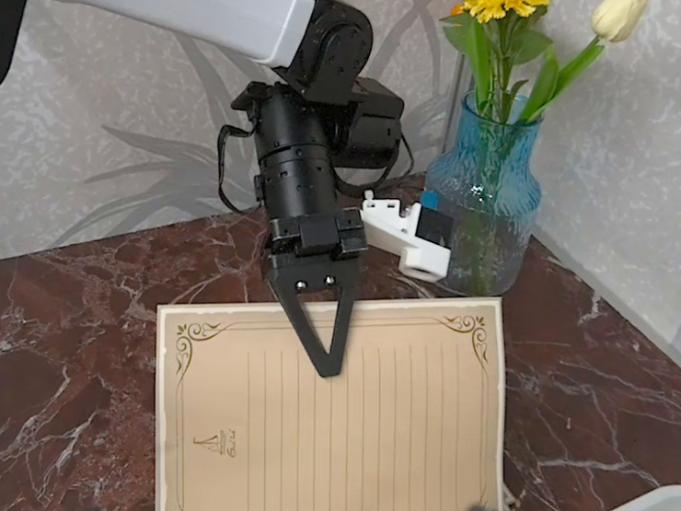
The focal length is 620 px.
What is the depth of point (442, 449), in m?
0.455
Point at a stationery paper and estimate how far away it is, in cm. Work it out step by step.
Pixel: (317, 481)
Edge pixels: (157, 452), (500, 443)
Size in the image = √((500 − 157)² + (452 − 443)²) = 343 px
Physical size ≈ 25.0 cm
Depth = focal length × physical size / size in the image = 620 × 25.0 / 343 = 45.2 cm
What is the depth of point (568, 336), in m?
0.654
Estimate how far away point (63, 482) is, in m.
0.498
